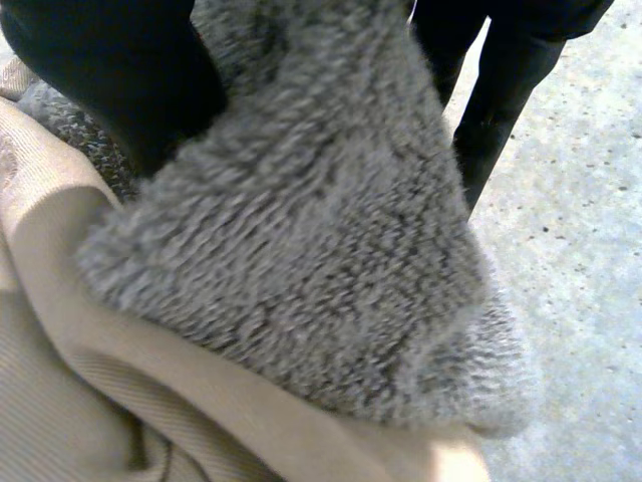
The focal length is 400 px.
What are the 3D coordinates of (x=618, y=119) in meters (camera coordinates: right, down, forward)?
(0.393, -0.154, 0.512)

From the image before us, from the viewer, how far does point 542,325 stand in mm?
485

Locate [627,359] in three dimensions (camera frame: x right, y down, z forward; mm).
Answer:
(366, 144, 462)

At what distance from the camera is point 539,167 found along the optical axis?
1.703 ft

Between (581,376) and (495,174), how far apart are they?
269mm

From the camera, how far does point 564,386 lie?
1.538 feet

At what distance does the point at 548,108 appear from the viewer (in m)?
0.53

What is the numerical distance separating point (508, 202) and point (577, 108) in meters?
0.16

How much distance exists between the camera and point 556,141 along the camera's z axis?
521 millimetres

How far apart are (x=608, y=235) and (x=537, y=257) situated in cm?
8.9

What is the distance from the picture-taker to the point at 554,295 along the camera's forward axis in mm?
489

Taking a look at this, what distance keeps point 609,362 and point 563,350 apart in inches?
1.99

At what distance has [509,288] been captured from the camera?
1.636 feet

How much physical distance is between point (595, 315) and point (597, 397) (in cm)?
9.4

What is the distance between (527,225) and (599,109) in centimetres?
18.4

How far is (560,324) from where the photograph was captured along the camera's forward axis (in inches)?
18.95

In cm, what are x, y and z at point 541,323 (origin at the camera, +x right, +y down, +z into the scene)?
(27.7, 10.6, 48.5)

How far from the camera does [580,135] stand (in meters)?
0.52
